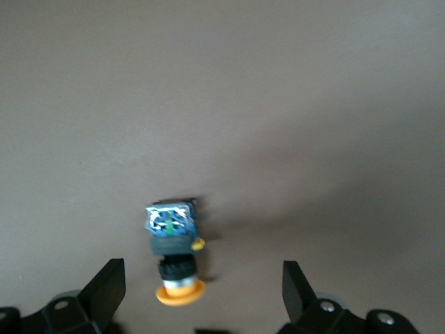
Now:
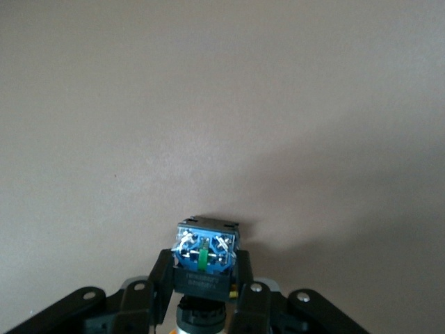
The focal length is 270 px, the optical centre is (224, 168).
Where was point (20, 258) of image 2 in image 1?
[5, 236]
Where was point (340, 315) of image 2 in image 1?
on the gripper
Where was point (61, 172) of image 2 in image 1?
[33, 162]
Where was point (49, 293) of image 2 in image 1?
[35, 261]
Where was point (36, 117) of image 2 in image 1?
[4, 116]
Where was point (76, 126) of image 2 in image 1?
[41, 123]
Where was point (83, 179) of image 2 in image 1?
[53, 167]
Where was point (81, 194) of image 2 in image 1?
[52, 179]
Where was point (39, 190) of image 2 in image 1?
[15, 178]
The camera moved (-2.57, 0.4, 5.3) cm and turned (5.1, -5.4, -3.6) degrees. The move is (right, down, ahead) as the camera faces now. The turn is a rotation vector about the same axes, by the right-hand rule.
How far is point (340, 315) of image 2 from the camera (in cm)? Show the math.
In image 1: it moves with the camera, so can't triangulate
Depth ≈ 9.7 cm
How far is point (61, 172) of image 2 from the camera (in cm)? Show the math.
In image 1: (33, 162)
Lens distortion: small
Corrected for the turn = (33, 162) rotated by (-5.1, 5.4, 3.6) degrees = (69, 175)
Shift in x = 69 - 61 = 8 px, too small to triangulate
Depth ≈ 19.8 cm
